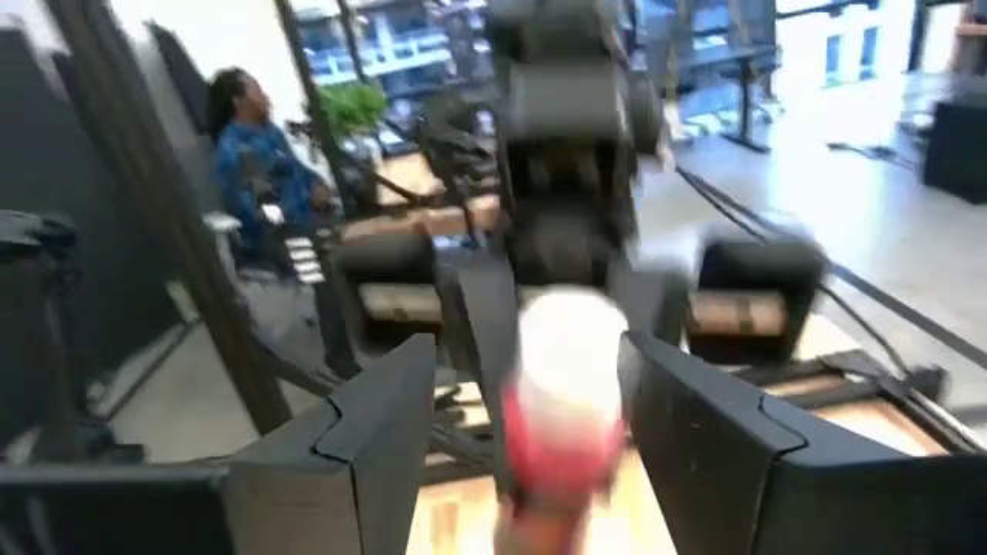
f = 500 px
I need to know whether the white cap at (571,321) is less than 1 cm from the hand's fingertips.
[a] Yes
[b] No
b
